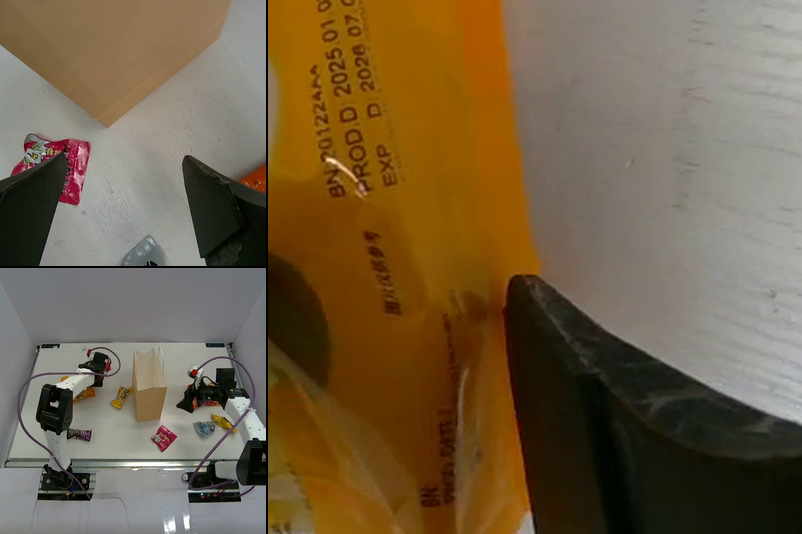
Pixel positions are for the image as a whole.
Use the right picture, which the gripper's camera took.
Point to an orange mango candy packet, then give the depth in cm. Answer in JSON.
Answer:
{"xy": [286, 178], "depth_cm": 12.2}

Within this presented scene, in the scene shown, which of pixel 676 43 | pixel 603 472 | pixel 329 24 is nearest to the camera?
pixel 603 472

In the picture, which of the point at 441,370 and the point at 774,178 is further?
the point at 774,178

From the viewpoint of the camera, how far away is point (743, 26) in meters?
0.169

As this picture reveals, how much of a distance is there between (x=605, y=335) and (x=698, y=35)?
0.087 meters

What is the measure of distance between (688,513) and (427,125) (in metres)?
0.082

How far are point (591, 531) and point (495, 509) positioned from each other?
0.061 m

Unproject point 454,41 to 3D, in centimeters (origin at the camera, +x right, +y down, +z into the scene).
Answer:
(-1.5, -4.1, 13.7)

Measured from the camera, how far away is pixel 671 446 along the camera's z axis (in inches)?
2.86

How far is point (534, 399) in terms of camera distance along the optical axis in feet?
0.447

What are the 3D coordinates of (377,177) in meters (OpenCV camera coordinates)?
(-0.026, -0.015, 0.124)

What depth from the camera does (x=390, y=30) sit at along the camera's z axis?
12.2 centimetres

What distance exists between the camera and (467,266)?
0.142 m

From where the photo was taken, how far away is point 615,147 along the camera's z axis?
18.1 cm

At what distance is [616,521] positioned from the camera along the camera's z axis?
0.090 m

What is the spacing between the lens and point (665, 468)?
7.4cm

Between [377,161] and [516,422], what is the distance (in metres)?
0.062

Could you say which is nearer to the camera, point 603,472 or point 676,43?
point 603,472
